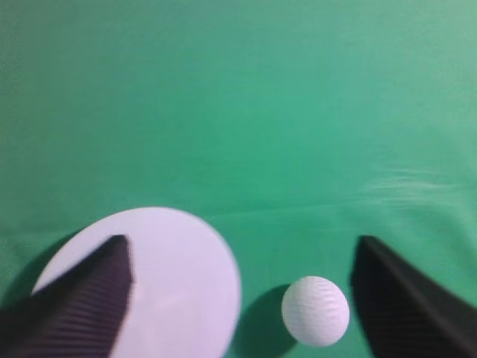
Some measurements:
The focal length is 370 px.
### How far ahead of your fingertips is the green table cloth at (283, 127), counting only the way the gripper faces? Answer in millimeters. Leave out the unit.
126

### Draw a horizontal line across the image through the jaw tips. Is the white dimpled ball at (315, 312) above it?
no

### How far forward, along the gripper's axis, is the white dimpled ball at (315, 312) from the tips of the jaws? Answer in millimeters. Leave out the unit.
63

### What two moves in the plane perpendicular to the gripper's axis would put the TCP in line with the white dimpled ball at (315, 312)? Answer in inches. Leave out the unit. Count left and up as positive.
(-1.6, -3.0)

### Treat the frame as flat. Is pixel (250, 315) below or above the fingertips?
below

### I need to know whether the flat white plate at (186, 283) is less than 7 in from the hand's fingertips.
yes

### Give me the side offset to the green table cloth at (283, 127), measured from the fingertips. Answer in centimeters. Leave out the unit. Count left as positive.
-2.6

